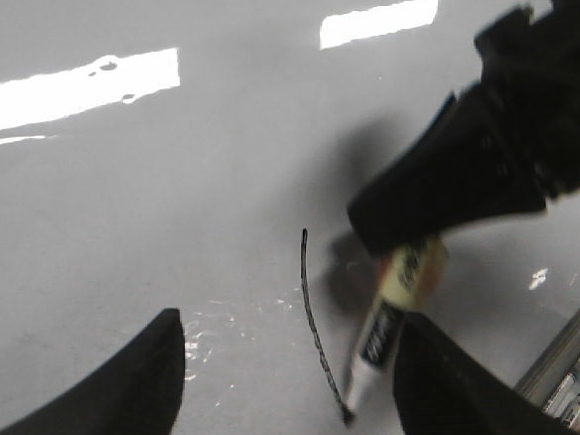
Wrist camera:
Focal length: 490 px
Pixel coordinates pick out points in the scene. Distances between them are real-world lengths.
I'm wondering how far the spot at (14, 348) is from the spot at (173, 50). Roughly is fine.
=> Roughly 0.14 m
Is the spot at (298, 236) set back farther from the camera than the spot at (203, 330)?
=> Yes
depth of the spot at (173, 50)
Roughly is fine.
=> Roughly 0.22 m
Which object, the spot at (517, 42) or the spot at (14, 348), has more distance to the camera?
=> The spot at (517, 42)
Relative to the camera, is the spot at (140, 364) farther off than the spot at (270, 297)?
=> No
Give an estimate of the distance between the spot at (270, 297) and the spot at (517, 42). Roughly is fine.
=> Roughly 0.15 m
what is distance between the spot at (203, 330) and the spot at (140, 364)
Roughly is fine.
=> Roughly 0.11 m
